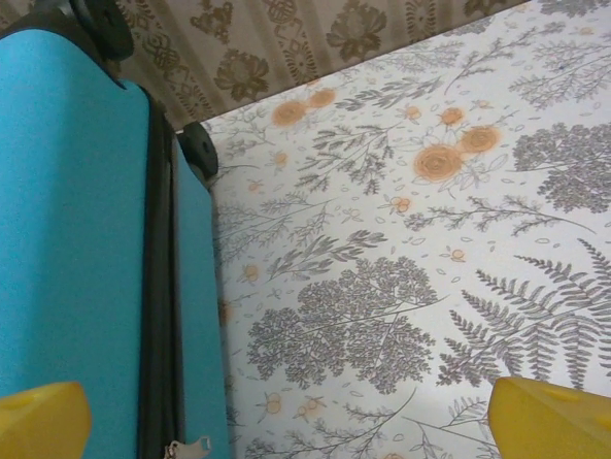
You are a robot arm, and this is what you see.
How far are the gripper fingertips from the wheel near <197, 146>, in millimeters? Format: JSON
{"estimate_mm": 353}
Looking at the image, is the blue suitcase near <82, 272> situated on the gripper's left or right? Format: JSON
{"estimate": "left"}
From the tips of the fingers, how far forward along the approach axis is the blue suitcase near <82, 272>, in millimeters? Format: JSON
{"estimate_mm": 100}
